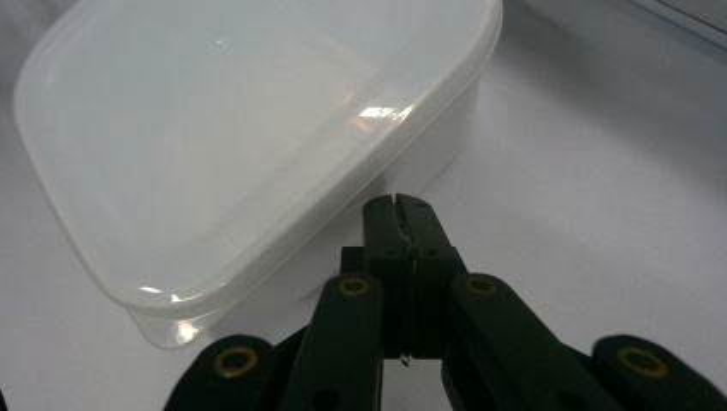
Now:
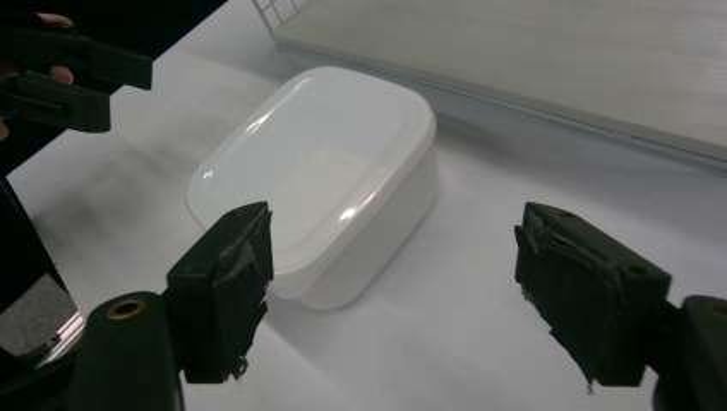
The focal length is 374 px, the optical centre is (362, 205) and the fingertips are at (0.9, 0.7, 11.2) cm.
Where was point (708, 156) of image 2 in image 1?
out of view
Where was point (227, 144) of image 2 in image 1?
[81, 13]
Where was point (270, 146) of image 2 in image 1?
[168, 23]
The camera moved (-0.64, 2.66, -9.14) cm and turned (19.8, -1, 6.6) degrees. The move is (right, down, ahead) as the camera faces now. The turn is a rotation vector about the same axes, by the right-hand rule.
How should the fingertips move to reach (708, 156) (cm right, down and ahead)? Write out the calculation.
In image 1: out of view, so can't triangulate
Depth by eye ≈ 18.9 cm
Right of the camera ≈ 17.7 cm
Down from the camera ≈ -2.5 cm
Offset = (right, down, depth) − fingertips = (17.7, -2.5, 18.9) − (0.9, 0.7, 11.2) = (16.8, -3.2, 7.7) cm
Is that point where the fingertips would close? no
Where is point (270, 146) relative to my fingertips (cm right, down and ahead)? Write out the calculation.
In image 1: (168, 23)
Lens distortion: small
With the camera's turn undone = (168, 23) rotated by (-19.8, 1, -6.6) degrees = (182, 185)
Parallax in x = 182 − 270 = -88 px
Pixels from centre = 182 − 362 = -180 px
Depth = (focal length × move right − pixels from centre × move ahead) / parallax = (374 × (-0.64) − (-180) × (-9.14)) / (-88) = (-239.36 − 1645.2) / (-88) = -1884.56 / (-88) = 21.4 cm
Right of the camera = (x − centre x) × depth / focal length = (270 − 362) × 21.4 / 374 = -5.3 cm
Down from the camera = (y − centre y) × depth / focal length = (146 − 205) × 21.4 / 374 = -3.4 cm
Offset = (right, down, depth) − fingertips = (-5.3, -3.4, 21.4) − (0.9, 0.7, 11.2) = (-6.2, -4.1, 10.2) cm
Is that point where the fingertips would close? no
